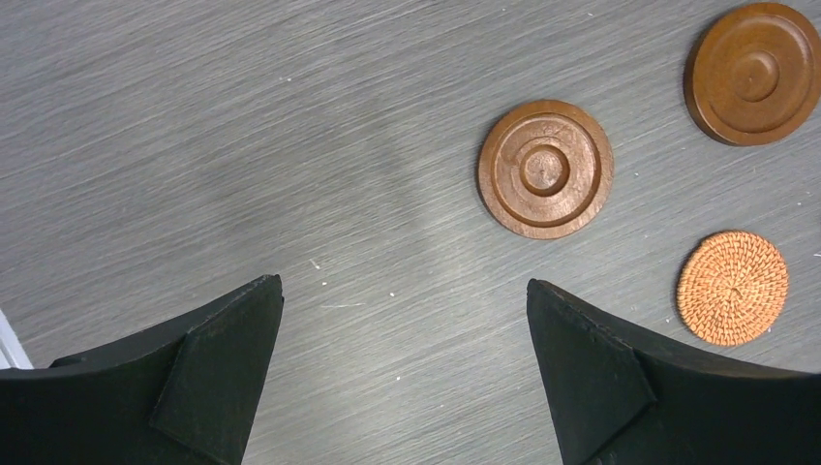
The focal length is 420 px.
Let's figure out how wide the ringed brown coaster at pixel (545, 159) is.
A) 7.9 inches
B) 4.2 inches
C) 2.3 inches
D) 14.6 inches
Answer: B
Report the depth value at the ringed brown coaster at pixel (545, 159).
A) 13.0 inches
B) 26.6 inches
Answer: A
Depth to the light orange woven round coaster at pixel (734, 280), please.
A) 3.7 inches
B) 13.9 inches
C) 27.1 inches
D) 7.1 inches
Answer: B
